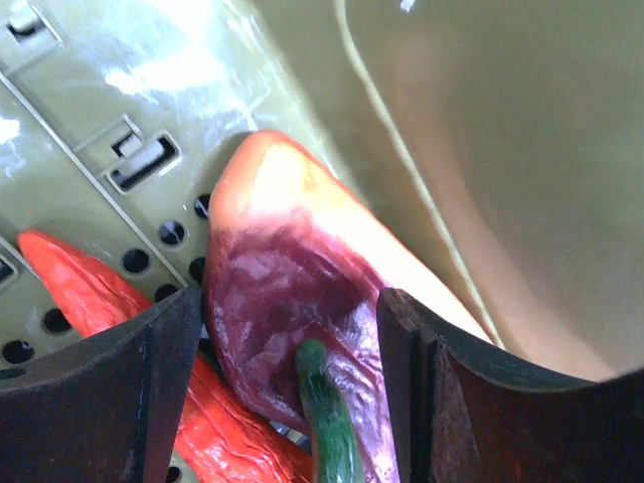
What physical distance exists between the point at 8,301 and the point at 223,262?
7.0cm

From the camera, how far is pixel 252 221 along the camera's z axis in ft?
0.436

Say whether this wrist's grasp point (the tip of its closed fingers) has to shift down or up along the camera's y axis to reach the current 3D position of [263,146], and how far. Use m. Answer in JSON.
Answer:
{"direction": "up", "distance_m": 0.048}

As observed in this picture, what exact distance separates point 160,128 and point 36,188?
4.2 centimetres

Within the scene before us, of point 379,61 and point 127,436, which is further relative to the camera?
point 379,61

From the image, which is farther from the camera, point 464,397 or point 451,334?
point 451,334

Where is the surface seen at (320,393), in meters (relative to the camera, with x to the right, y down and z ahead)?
(-0.001, 0.049, 0.141)

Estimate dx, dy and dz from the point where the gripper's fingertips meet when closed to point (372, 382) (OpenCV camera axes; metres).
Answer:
(0.030, 0.032, 0.009)

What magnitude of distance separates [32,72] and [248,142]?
6.5 centimetres

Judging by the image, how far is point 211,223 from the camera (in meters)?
0.135

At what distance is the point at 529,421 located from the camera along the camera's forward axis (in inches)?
2.01

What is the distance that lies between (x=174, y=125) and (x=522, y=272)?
0.127 meters

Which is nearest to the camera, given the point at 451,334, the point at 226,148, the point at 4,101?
the point at 451,334

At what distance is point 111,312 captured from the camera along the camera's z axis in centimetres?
12.6

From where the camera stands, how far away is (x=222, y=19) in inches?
5.71

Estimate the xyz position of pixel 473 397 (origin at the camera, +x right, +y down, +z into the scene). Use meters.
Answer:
(0.023, 0.024, 0.067)

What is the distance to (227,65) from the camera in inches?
5.88

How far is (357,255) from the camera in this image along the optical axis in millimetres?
149

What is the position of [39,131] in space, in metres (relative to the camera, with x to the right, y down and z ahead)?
(-0.085, -0.033, 0.129)

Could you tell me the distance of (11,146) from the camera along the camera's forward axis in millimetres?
126

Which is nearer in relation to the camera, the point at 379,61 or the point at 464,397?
the point at 464,397

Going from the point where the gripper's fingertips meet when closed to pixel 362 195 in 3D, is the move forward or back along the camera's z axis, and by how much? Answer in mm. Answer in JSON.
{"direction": "forward", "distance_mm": 27}

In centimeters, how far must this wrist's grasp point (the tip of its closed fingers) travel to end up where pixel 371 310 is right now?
3.0

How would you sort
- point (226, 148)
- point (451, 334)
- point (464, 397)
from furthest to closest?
1. point (226, 148)
2. point (451, 334)
3. point (464, 397)

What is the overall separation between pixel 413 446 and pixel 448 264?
3.26 inches

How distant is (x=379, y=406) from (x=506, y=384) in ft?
0.344

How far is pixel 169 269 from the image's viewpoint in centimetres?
15.4
